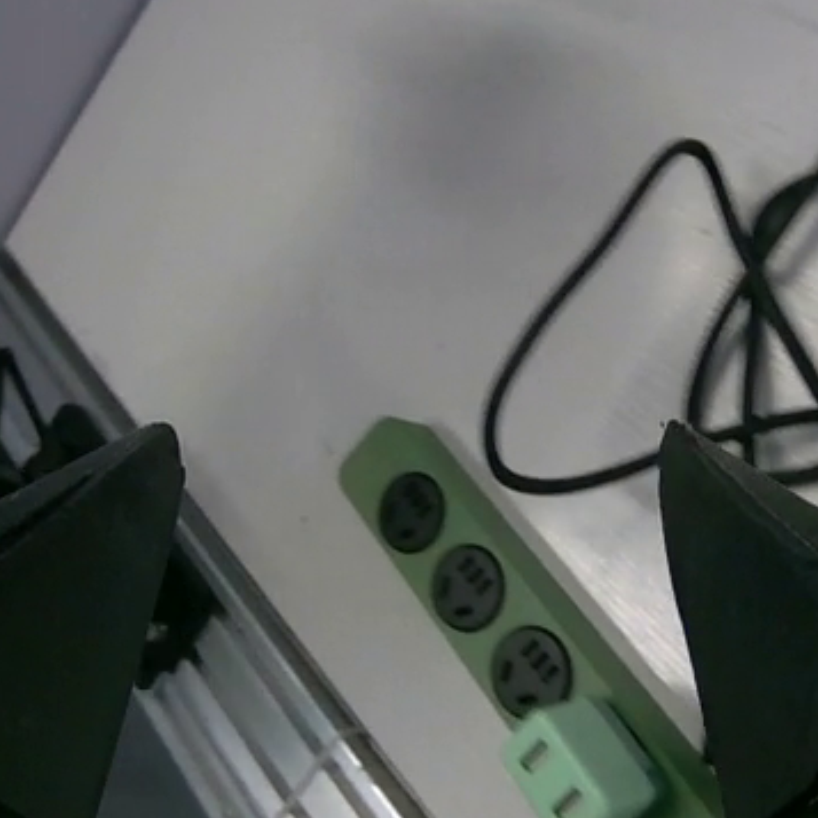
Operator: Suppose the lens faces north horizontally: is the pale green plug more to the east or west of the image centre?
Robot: east
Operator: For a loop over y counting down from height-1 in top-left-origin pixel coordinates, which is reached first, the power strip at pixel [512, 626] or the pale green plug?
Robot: the pale green plug
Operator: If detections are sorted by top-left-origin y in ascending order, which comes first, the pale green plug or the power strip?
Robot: the power strip
